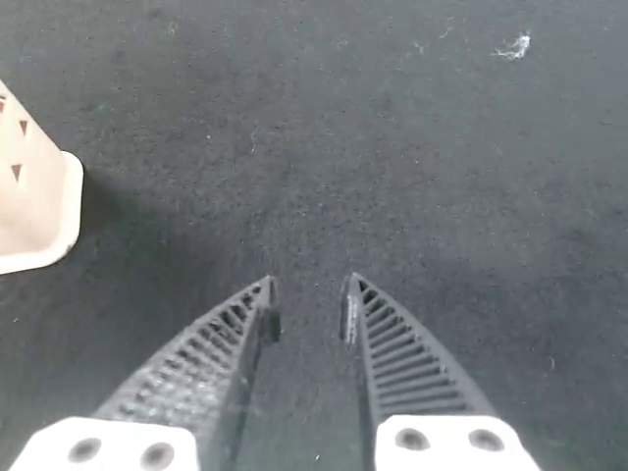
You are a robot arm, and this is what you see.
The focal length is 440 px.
Straight-line distance, the point at x=417, y=58 to the point at x=151, y=418 (millimeters)? Roughly is fine. Number only.
243
How far apart are the point at x=340, y=136 and the point at x=281, y=239 in real space, point to point (millimeters)? Roughly is fine. Number only.
68
Tell me how far it is between the point at x=116, y=313 and the point at x=368, y=143. [millimeters] Roughly is fine. Number only.
150
How far is the point at x=417, y=58 from where the picture was taken (millimeters)? Roughly is fine. Number only.
262
From where this photo was taken, how far away is the point at x=380, y=108 (millimeters)? Roughly is fine. Number only.
247
Find out if the point at x=116, y=313 is farther than 370 mm from the camera
No.
